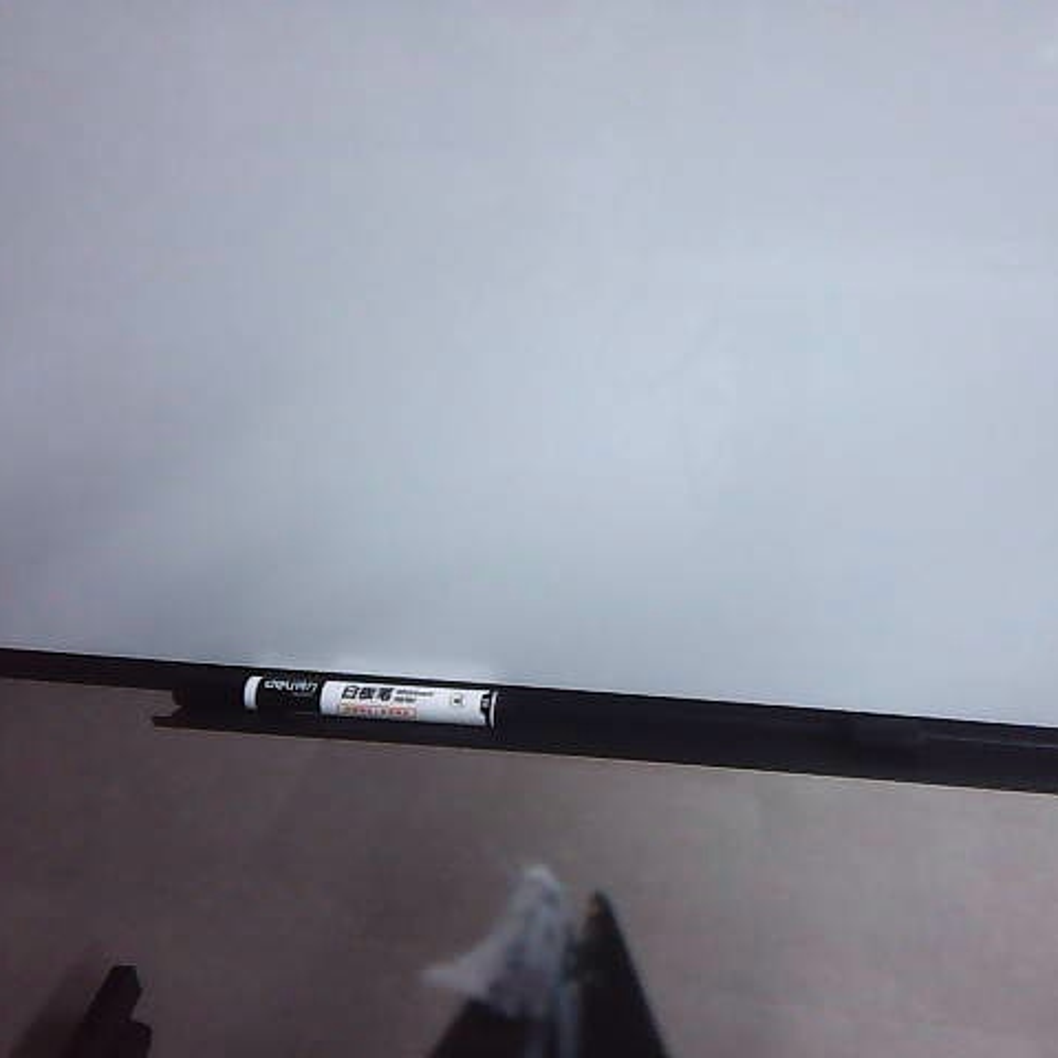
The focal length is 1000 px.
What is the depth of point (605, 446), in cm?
40.0
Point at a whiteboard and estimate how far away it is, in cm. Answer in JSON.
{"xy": [840, 353], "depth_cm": 37.2}
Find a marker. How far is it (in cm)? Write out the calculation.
Location: (362, 699)
Opposite edges: (243, 691), (493, 706)
Span in the image = √((493 − 243)² + (706 − 691)²) = 250 px
Actual span ≈ 11.4 cm
Depth = focal length × actual span ÷ span in the image = 1000 × 11.4 ÷ 250 = 45.6 cm
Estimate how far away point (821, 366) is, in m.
0.375
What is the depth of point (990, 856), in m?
1.324
